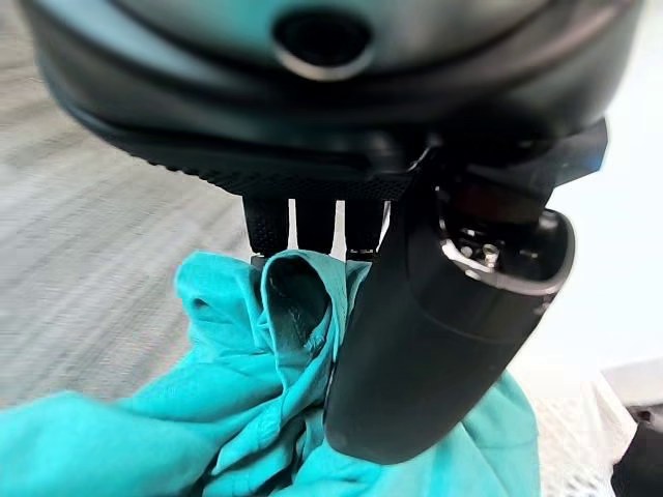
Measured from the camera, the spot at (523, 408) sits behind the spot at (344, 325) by 25 mm.
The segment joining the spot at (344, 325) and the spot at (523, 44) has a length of 72 mm.
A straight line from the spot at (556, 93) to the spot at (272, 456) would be 110 mm long.
